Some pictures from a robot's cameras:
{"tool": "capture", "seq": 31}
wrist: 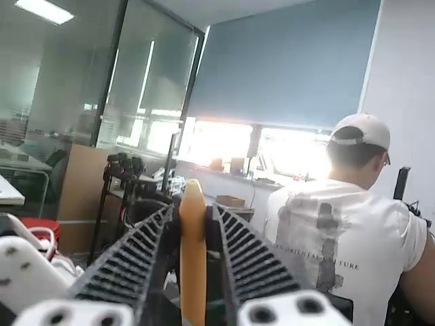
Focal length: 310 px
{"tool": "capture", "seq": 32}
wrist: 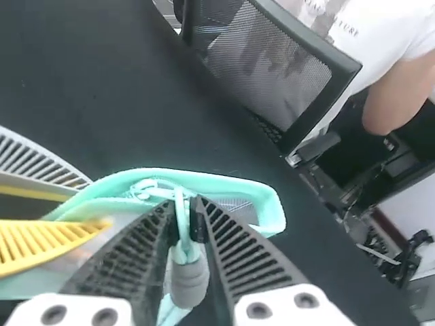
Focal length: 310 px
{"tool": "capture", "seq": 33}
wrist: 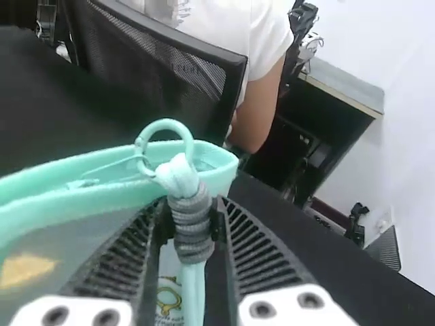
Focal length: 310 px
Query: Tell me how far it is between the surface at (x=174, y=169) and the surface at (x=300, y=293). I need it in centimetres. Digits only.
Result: 6.0
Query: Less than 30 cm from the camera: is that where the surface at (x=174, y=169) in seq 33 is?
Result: Yes.
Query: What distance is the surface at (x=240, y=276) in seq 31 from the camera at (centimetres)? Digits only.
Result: 8.8
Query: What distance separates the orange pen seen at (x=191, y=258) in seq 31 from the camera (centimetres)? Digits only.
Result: 12.6
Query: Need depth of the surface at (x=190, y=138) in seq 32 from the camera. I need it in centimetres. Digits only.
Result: 49.7
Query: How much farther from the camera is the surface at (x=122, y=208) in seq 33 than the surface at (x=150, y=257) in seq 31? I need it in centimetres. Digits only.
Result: 4.3
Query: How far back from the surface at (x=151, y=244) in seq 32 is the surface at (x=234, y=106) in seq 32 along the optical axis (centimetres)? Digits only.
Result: 50.0
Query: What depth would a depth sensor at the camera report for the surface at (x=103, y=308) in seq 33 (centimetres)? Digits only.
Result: 7.1
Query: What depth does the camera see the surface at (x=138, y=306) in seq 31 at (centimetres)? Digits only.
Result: 7.8
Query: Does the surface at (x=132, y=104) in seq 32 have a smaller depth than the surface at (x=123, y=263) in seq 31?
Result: No.
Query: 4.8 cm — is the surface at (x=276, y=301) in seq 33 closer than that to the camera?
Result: No.
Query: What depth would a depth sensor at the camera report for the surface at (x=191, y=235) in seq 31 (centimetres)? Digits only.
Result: 12.3
